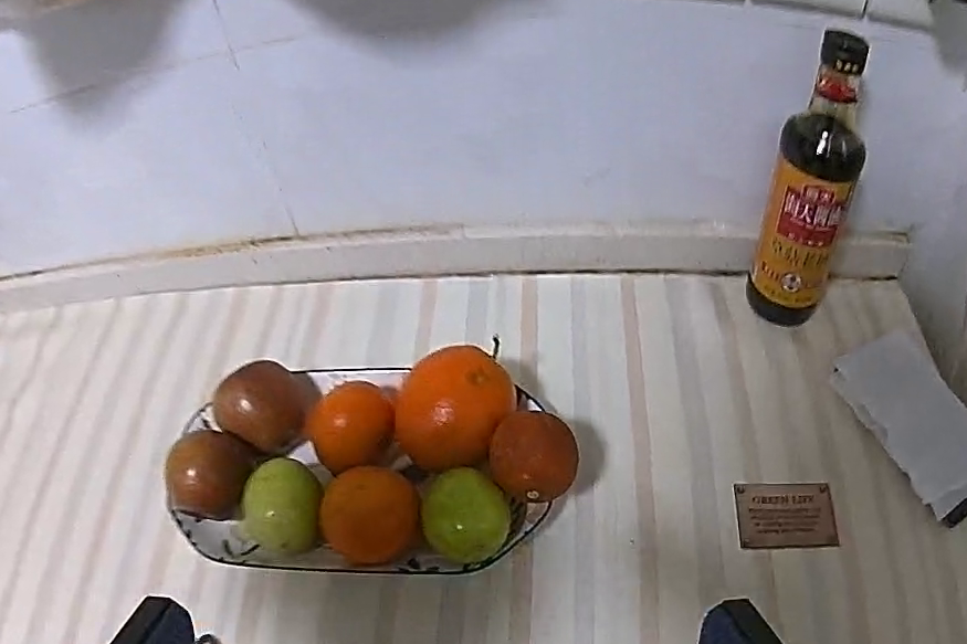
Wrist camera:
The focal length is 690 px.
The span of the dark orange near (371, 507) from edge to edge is 6.0 centimetres.
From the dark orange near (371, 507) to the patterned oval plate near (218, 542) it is 12.3 centimetres.
